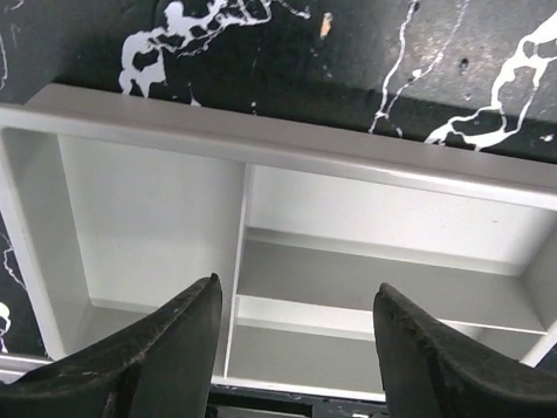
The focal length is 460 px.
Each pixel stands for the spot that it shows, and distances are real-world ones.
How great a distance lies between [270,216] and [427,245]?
0.247ft

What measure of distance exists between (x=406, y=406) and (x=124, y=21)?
0.485ft

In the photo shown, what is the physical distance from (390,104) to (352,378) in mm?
148

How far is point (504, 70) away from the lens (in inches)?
6.35

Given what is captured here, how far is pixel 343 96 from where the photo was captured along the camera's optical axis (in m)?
0.172

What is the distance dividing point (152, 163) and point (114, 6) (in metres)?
0.061

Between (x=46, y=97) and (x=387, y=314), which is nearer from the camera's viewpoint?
(x=387, y=314)

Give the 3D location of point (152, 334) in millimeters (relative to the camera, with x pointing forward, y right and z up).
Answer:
(93, -25, -25)

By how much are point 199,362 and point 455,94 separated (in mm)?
129

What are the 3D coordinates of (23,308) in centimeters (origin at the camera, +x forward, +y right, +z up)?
(26.5, -14.5, -5.7)

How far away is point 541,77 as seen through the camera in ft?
0.531

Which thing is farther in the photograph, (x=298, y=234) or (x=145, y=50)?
(x=298, y=234)

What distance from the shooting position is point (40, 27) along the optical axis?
0.538 ft

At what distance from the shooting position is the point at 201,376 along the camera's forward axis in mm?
118

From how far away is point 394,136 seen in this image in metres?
0.181

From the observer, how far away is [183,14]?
158 millimetres

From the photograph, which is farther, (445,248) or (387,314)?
(445,248)

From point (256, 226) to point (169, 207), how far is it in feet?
0.132

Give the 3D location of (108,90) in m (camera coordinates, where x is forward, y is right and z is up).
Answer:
(0.177, -0.064, 0.044)

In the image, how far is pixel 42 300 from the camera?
0.666 ft

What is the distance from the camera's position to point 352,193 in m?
0.197

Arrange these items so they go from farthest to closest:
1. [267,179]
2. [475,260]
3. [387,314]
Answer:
[475,260]
[267,179]
[387,314]

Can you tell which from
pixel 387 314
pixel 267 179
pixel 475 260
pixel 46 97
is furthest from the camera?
pixel 475 260
